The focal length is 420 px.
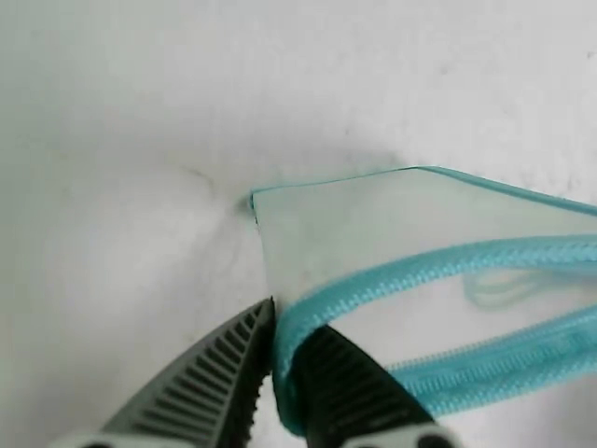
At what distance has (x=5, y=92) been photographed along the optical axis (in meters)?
0.30

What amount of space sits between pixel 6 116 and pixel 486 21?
0.35 meters

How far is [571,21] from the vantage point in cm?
30.1

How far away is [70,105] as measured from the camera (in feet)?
1.00

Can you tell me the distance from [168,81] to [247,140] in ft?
0.23

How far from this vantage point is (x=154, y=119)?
302 mm

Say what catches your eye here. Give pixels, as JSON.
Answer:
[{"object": "pouch", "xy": [373, 233]}]

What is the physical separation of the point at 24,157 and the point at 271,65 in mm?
188

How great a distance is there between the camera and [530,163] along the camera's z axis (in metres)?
0.29

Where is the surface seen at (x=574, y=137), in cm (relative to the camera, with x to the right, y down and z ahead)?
(19.3, -6.0, 29.6)

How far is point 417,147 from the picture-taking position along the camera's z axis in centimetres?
29.7

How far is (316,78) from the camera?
30.2 centimetres

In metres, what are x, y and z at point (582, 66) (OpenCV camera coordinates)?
(0.202, -0.111, 0.299)

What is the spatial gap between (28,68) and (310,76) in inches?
8.06

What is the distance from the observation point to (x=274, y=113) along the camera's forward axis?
11.82 inches
